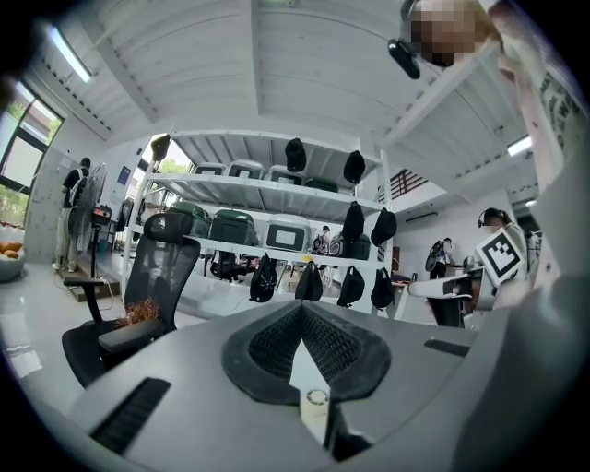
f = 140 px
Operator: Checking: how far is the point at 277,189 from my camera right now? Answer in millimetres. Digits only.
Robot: 828
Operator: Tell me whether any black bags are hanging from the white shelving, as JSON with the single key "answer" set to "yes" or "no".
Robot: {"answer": "yes"}
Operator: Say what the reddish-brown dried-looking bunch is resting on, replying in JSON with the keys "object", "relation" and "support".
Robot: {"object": "reddish-brown dried-looking bunch", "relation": "on", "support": "chair"}
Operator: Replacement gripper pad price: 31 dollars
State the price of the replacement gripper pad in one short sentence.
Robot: The replacement gripper pad costs 31 dollars.
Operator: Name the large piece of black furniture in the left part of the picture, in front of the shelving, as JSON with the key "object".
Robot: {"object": "office chair"}
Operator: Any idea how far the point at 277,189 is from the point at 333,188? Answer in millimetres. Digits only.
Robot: 495
